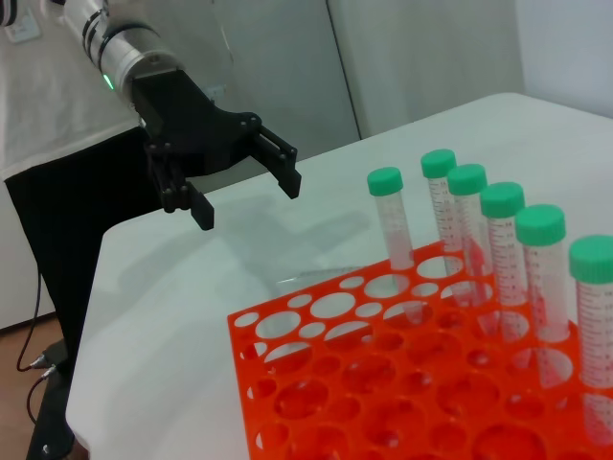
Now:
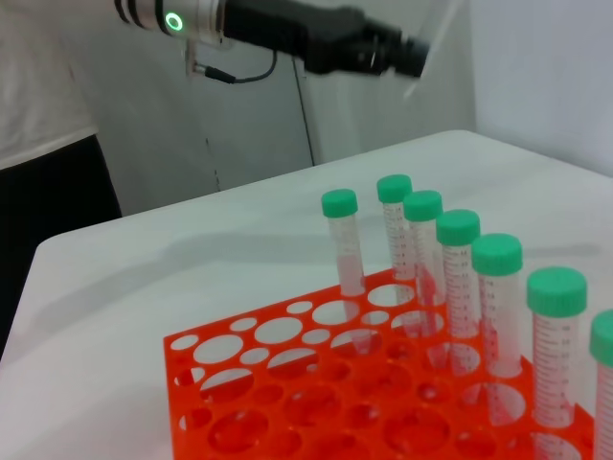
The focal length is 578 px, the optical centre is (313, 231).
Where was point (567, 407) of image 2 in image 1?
[611, 368]
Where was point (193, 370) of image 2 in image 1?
[256, 345]
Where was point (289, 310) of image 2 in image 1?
[342, 285]
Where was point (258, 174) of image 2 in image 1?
[304, 150]
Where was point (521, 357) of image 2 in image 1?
[569, 322]
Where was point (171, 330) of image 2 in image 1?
[233, 307]
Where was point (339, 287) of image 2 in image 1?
[389, 262]
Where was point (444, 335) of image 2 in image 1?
[494, 304]
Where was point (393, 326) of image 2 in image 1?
[443, 297]
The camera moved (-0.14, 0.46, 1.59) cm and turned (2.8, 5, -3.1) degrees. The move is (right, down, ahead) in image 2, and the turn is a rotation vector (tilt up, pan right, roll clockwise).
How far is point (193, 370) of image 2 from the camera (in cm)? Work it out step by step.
Match in image 1: (256, 345)
Lens distortion: small
Without the rotation = (256, 345) rotated by (-2.8, -5, 3.1) degrees = (197, 372)
Shift in x = 197 - 193 = 4 px, too small to triangulate
Depth by eye ≈ 30.1 cm
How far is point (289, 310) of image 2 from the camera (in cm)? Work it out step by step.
Match in image 1: (342, 285)
Lens distortion: small
Without the rotation = (342, 285) rotated by (-2.8, -5, 3.1) degrees = (288, 314)
Shift in y = 314 - 310 = 4 px, too small to triangulate
Depth by eye ≈ 33.2 cm
